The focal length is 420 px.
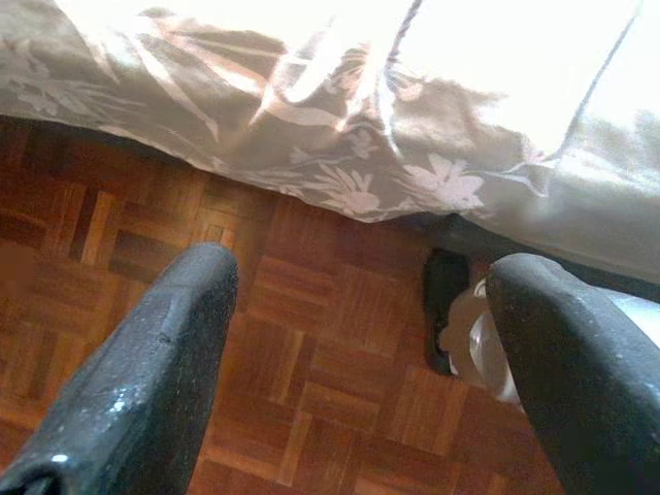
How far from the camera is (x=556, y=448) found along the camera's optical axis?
74mm

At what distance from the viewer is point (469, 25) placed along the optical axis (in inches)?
9.74

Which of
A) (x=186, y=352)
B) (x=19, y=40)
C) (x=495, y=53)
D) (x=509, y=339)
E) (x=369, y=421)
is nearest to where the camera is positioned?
(x=186, y=352)

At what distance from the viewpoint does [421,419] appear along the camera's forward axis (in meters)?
0.711

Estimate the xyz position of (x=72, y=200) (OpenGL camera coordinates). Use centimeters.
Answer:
(-47.0, 8.5, -75.9)

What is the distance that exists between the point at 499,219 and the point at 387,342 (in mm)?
436

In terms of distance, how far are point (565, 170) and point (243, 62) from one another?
21.7 centimetres

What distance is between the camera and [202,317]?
74 mm

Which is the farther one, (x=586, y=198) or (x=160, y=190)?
(x=160, y=190)

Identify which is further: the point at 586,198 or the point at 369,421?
the point at 369,421

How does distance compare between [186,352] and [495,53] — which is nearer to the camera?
[186,352]

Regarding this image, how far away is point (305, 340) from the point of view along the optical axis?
727 mm

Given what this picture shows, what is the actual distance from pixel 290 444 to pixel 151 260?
41.2cm

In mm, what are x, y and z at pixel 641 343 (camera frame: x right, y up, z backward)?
(48, -15, -63)

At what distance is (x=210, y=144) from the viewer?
339 millimetres

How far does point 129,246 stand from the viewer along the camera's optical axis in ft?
2.452

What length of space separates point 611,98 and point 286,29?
20.2 cm

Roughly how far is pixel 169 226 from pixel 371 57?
1.896ft

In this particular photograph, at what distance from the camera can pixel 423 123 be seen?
10.40 inches

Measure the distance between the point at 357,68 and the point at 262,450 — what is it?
688 mm

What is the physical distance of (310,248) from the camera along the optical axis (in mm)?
720

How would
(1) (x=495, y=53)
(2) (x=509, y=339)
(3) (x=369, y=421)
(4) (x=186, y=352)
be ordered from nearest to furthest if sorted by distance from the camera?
(4) (x=186, y=352), (2) (x=509, y=339), (1) (x=495, y=53), (3) (x=369, y=421)

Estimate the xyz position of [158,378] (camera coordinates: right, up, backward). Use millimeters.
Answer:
(-24, -19, -58)
